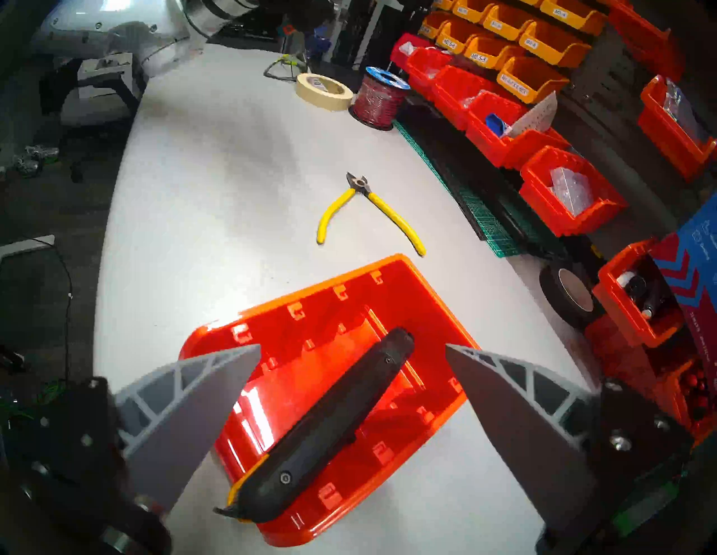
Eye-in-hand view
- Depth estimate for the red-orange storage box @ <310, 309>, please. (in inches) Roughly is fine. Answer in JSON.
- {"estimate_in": 7}
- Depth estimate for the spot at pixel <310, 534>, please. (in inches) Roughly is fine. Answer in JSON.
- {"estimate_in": 4}
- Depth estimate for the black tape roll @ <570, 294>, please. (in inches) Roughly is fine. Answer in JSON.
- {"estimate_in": 15}
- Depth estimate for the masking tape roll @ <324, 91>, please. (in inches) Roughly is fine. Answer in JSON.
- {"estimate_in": 19}
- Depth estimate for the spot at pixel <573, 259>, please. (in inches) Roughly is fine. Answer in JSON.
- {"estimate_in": 20}
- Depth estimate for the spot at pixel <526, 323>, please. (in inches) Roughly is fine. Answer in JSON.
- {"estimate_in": 13}
